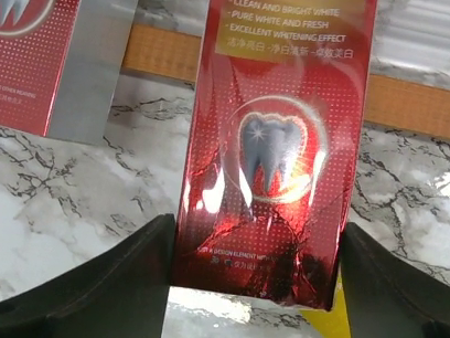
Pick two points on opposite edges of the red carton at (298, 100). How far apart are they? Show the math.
Actual size ≈ 5.2 cm
Endpoints: (196, 86), (362, 110)
Size in pixels = √((362 − 196)² + (110 − 86)²) = 168 px
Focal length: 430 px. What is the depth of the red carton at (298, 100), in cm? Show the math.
Distance = focal length × actual size / size in pixels = 430 × 5.2 / 168 = 13.3 cm
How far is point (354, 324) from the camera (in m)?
0.137
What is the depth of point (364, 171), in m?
0.205
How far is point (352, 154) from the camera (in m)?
0.133
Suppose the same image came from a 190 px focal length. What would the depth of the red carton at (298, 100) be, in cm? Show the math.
Distance = focal length × actual size / size in pixels = 190 × 5.2 / 168 = 5.9 cm
